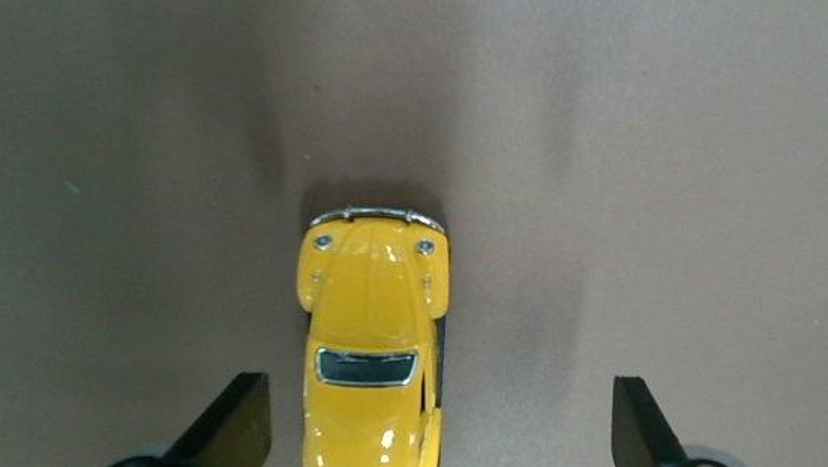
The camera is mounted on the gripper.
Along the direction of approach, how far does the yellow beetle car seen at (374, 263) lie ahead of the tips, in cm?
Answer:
Roughly 0.6 cm
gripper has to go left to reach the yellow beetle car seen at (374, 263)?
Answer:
Yes
